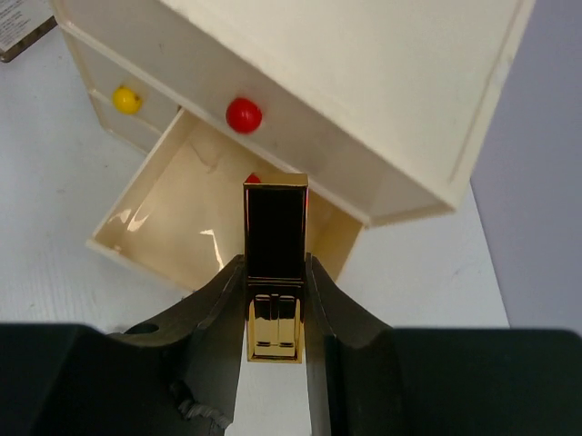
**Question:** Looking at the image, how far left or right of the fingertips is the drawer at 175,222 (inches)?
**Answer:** My estimate is 3.4in left.

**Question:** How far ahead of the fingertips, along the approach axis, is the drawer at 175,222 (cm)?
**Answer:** 9.8cm forward.

